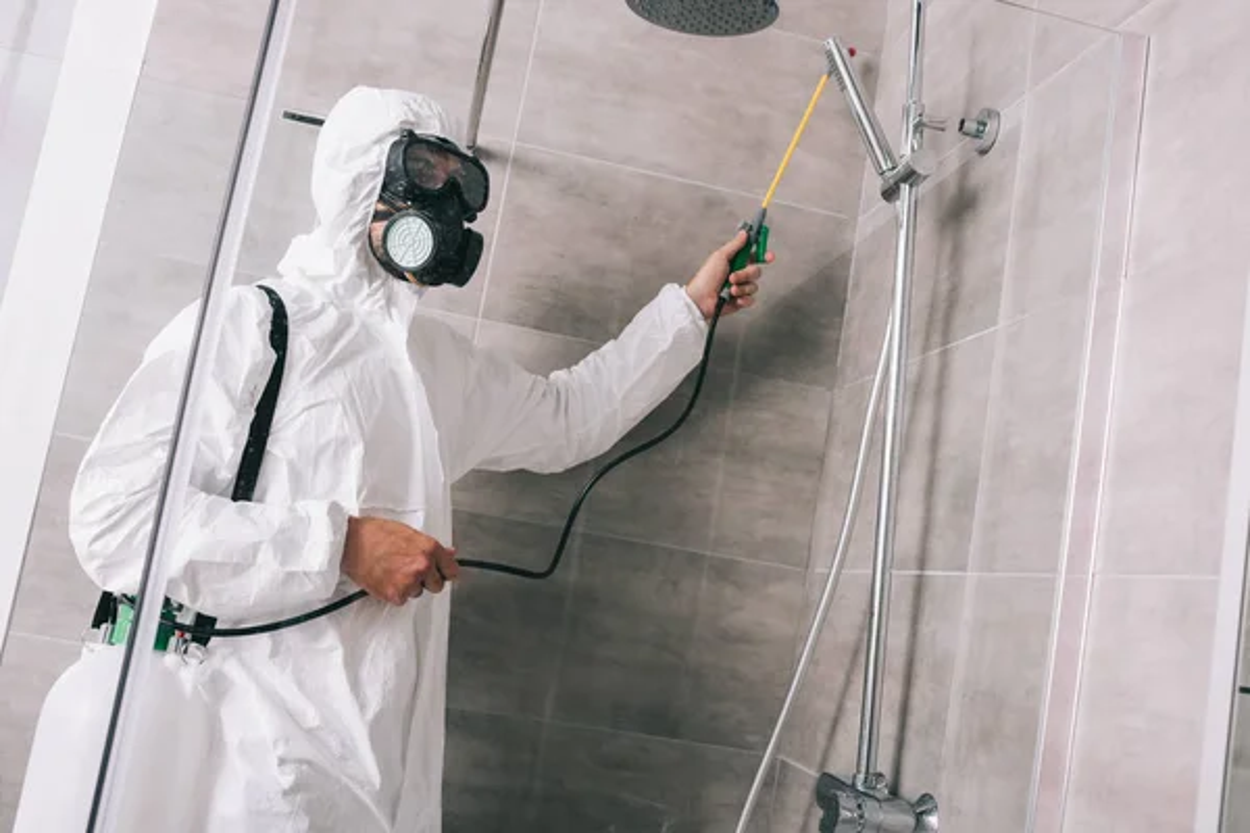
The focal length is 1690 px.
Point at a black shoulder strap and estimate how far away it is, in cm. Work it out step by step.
Position in the image: (259, 425)
Edge pixels: (205, 642), (280, 296)
Apparent span = sqrt((280 - 205)^2 + (642 - 296)^2) = 354 px
Physical span ≈ 47.5 cm
Depth = focal length * physical span / apparent span = 1690 * 47.5 / 354 = 226.8 cm
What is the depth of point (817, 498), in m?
2.63
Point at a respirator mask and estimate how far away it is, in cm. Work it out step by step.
Position in the image: (430, 211)
Edge pixels: (428, 284), (432, 136)
Apparent span = sqrt((432 - 428)^2 + (284 - 136)^2) = 148 px
Physical span ≈ 21.6 cm
Depth = focal length * physical span / apparent span = 1690 * 21.6 / 148 = 246.6 cm
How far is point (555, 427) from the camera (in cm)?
262.7
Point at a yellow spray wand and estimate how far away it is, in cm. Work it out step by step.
Position in the image: (759, 223)
Edge pixels: (726, 296), (826, 73)
Apparent span = sqrt((826 - 726)^2 + (296 - 73)^2) = 244 px
Physical span ≈ 39.3 cm
Depth = focal length * physical span / apparent span = 1690 * 39.3 / 244 = 272.2 cm
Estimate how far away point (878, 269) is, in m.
2.67
